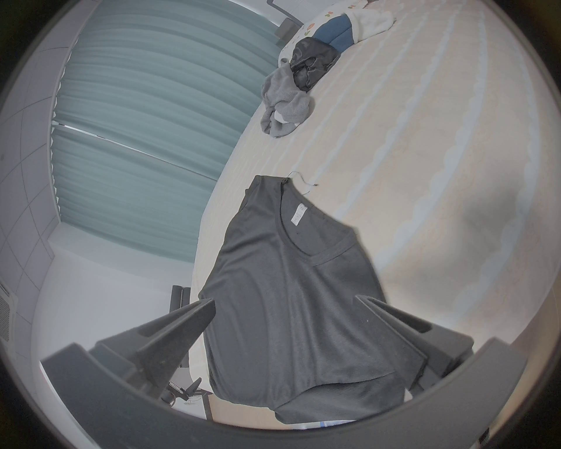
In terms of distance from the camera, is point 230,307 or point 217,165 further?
point 217,165

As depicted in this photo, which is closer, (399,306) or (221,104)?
(399,306)

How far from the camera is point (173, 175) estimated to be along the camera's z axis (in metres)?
1.386

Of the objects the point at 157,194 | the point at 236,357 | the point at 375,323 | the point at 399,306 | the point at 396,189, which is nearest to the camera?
the point at 375,323

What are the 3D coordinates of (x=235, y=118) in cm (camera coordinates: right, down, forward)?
(-43.2, -101.5, 124.4)

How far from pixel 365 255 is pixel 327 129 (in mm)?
228

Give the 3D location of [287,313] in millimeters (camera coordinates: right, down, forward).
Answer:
(10, 125, 194)

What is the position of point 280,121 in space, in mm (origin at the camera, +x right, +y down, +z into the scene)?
(3, -284, 367)

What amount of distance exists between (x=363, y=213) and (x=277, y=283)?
0.162 metres

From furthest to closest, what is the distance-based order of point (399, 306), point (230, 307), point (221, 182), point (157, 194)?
point (157, 194), point (221, 182), point (230, 307), point (399, 306)

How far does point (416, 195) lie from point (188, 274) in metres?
2.815

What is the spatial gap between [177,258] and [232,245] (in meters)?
2.418

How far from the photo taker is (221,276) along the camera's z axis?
44.5 cm

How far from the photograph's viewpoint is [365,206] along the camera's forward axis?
154 mm

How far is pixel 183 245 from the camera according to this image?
6.823 ft

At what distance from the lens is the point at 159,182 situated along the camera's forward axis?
1.367 m

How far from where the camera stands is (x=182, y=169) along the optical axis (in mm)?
1385

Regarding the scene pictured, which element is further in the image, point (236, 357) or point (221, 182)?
point (221, 182)

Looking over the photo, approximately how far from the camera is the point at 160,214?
1.618 m

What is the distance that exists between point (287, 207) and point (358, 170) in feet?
0.427

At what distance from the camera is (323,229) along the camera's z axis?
0.621ft

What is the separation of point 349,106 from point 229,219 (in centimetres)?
50.1

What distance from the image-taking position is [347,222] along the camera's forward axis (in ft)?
0.552
